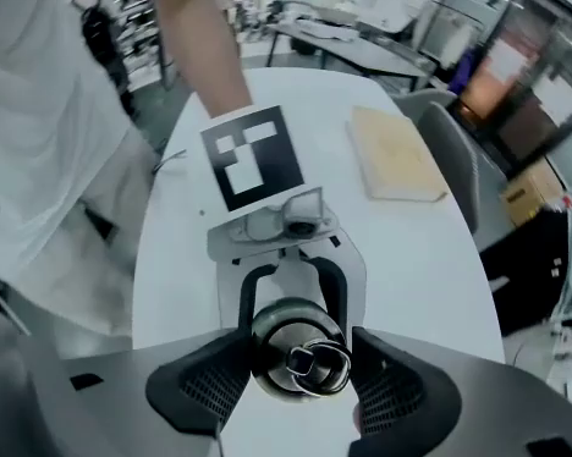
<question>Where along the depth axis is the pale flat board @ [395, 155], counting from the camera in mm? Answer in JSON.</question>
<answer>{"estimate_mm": 304}</answer>
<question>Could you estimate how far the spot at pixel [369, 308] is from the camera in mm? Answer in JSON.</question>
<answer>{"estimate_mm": 214}</answer>
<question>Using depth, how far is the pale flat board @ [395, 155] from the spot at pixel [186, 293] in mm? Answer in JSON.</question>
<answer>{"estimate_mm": 413}</answer>
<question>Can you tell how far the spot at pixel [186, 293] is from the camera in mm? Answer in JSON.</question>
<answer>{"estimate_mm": 219}</answer>
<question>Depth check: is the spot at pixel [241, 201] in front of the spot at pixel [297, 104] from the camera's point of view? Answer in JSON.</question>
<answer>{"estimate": true}</answer>
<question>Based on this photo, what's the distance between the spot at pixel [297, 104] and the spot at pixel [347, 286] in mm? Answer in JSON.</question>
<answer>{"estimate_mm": 460}</answer>
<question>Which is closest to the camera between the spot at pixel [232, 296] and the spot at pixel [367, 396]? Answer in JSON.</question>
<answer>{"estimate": "spot at pixel [367, 396]"}</answer>
